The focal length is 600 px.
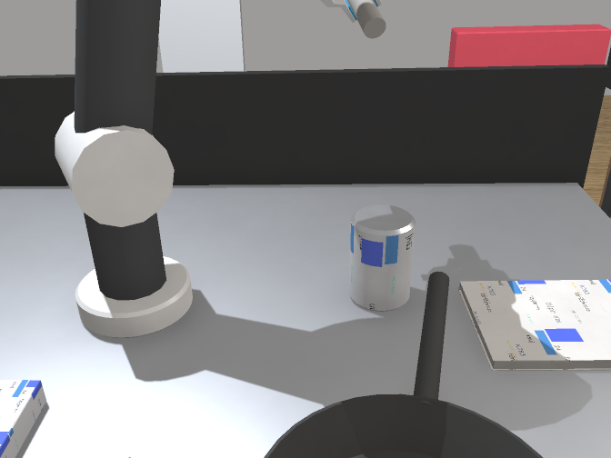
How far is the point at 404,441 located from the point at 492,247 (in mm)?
399

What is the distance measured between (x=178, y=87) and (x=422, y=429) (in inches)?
26.82

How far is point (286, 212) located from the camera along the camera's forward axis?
37.95 inches

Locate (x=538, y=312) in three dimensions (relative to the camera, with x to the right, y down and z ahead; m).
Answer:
(0.266, 0.095, 0.699)

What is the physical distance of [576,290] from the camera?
73.7 cm

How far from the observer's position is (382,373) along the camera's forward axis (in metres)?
0.629

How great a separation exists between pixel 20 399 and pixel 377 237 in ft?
1.305

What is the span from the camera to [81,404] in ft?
1.942

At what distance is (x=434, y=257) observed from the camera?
2.737ft

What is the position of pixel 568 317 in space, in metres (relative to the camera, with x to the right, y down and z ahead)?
(0.295, 0.100, 0.689)

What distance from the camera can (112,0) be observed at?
552 mm

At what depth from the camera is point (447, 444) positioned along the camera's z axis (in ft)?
1.725

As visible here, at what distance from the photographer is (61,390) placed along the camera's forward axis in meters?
0.610

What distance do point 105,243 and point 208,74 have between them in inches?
16.60

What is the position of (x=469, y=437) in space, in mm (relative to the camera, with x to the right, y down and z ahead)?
(139, 177, 518)

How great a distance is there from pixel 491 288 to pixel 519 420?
20.2 cm

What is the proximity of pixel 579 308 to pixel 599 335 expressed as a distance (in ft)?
0.164

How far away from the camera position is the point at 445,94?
978 mm
